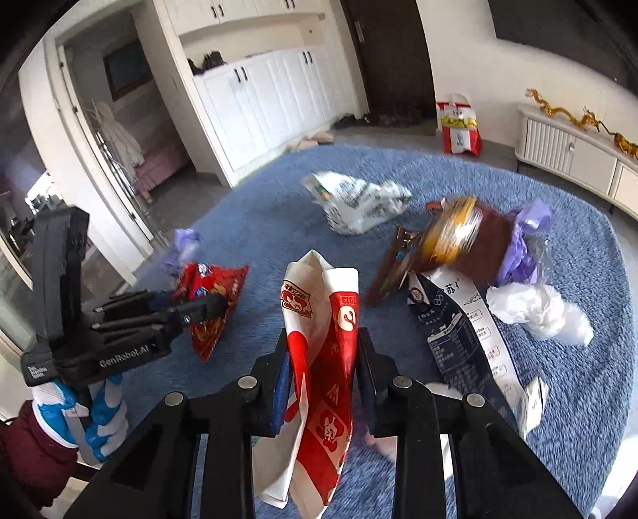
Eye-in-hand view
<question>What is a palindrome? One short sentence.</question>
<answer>A palindrome is a word or phrase that reads the same forwards and backwards.</answer>
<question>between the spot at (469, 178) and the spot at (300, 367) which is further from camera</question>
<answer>the spot at (469, 178)</answer>
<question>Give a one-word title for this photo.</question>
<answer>Wrappers</answer>
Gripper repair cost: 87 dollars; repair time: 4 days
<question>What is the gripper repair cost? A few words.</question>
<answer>87 dollars</answer>
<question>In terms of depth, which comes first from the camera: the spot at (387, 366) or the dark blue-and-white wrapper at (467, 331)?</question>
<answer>the spot at (387, 366)</answer>
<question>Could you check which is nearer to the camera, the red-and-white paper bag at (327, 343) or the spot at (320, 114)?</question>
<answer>the red-and-white paper bag at (327, 343)</answer>
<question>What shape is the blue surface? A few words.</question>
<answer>Round, with a curved edge</answer>
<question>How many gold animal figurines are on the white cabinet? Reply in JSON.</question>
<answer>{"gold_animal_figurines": 1}</answer>
